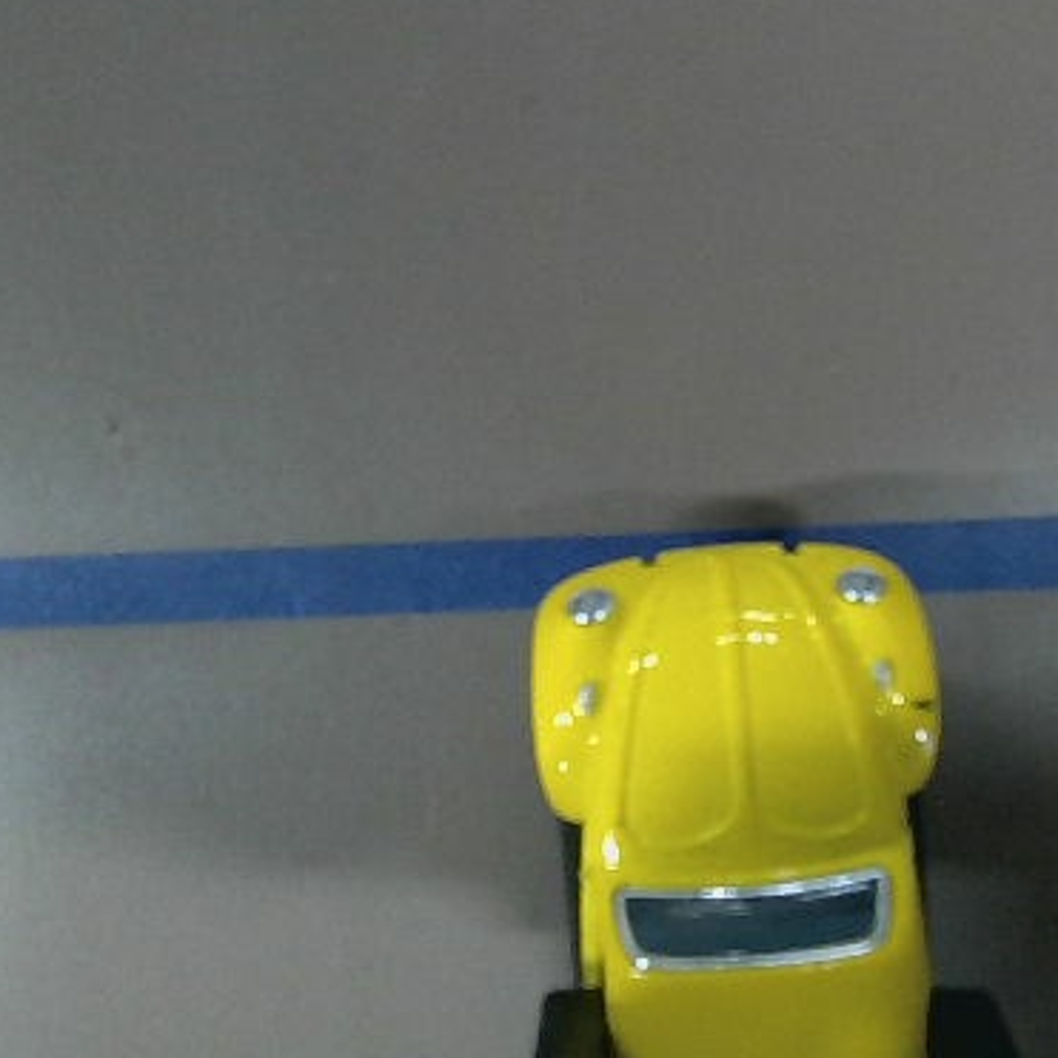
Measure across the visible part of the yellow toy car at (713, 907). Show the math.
Actual size ≈ 4.0 cm
Edges: (576, 913), (921, 900)
Size in pixels = √((921 - 576)² + (913 - 900)²) = 345 px
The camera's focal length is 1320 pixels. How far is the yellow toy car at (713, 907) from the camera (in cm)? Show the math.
Distance = focal length × actual size / size in pixels = 1320 × 4.0 / 345 = 15.3 cm
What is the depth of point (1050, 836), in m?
0.19
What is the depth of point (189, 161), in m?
0.18
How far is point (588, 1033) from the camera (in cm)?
14.5
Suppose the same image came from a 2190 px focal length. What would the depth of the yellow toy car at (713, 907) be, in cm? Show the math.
Distance = focal length × actual size / size in pixels = 2190 × 4.0 / 345 = 25.4 cm
